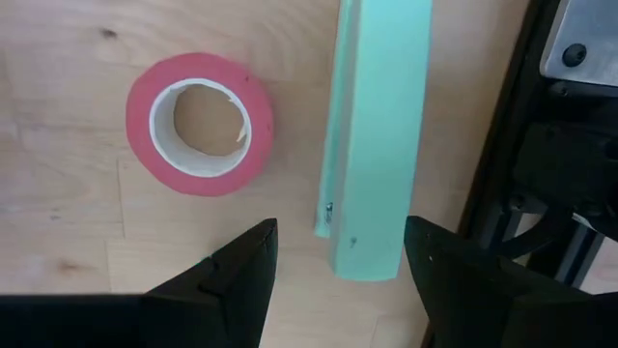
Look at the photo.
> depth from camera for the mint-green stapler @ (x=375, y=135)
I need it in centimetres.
The depth is 12.0 centimetres.
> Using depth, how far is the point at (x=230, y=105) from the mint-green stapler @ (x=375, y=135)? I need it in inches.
~2.8 inches
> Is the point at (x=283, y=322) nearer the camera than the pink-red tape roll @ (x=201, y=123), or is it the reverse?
The pink-red tape roll @ (x=201, y=123) is closer.
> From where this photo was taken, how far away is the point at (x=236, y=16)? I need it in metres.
That's 0.134 metres.
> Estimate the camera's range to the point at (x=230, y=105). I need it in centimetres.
Its depth is about 14.7 centimetres.
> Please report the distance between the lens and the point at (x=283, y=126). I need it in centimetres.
15.3 centimetres.
